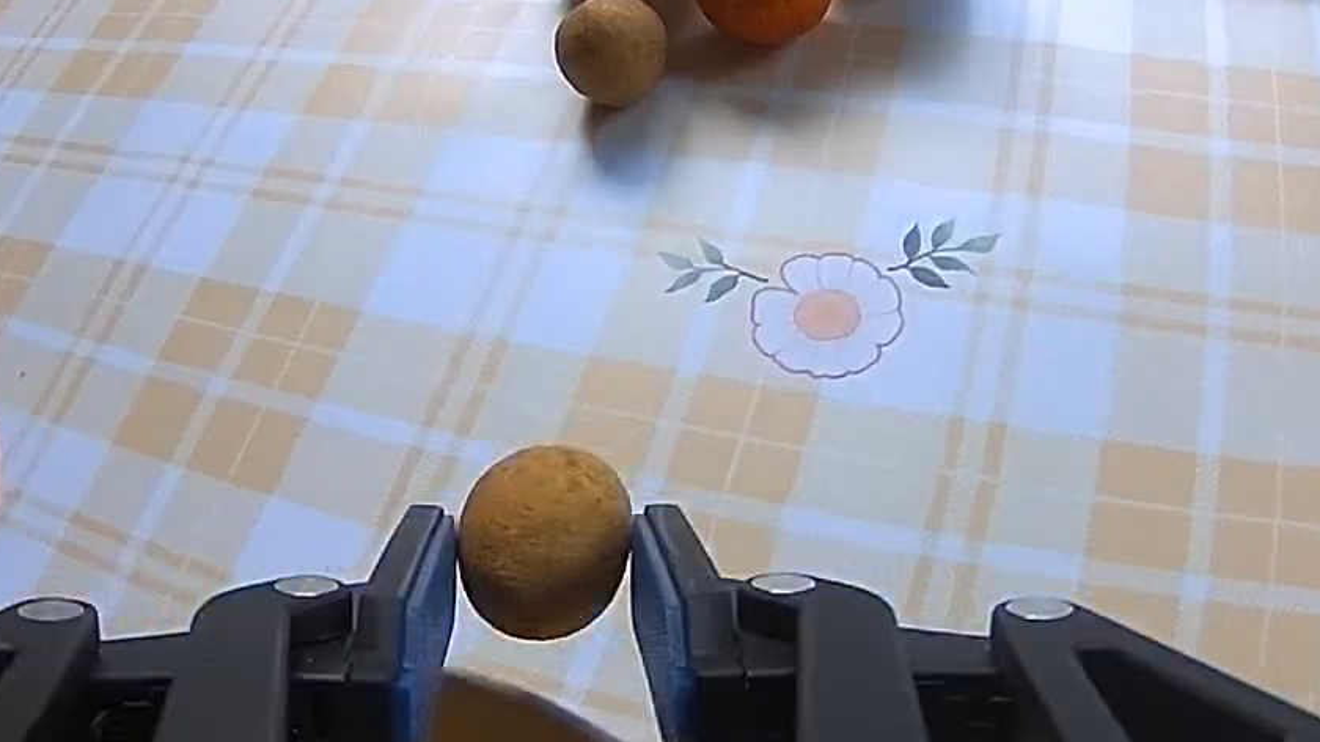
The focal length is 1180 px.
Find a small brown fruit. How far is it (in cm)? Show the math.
Pixel: (542, 541)
Endpoints: (546, 444), (546, 642)
Apparent size = 642 - 444 = 198 px
True size ≈ 2.3 cm
Depth = focal length · true size / apparent size = 1180 · 2.3 / 198 = 13.7 cm
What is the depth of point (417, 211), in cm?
28.0
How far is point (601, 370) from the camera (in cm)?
24.0
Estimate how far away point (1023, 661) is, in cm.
8.1
